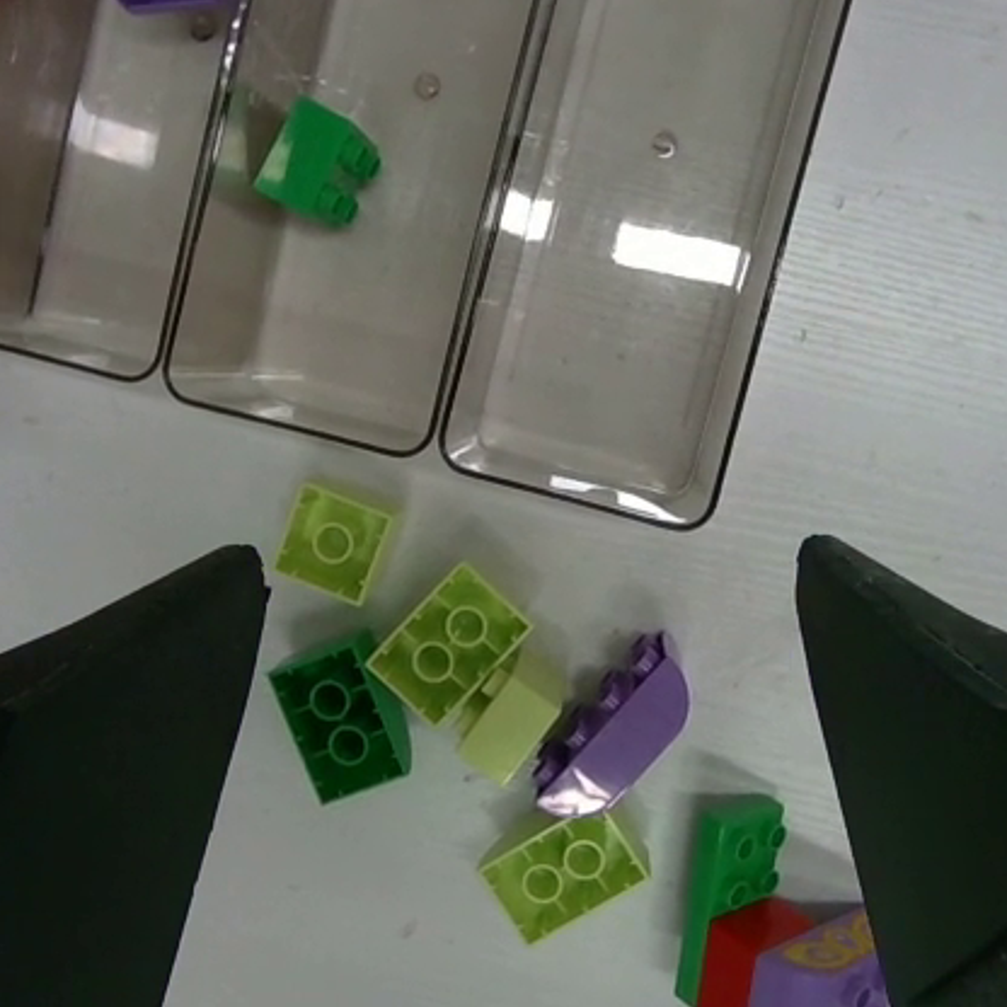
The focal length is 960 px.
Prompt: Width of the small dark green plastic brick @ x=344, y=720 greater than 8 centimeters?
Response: no

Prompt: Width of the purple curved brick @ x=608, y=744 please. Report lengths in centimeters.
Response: 2.5

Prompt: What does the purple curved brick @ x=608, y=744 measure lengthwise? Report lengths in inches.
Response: 2.4

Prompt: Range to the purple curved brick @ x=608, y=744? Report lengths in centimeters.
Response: 29.5

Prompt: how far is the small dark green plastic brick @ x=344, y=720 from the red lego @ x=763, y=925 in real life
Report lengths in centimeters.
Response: 14.9

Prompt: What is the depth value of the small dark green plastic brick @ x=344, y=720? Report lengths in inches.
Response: 12.3

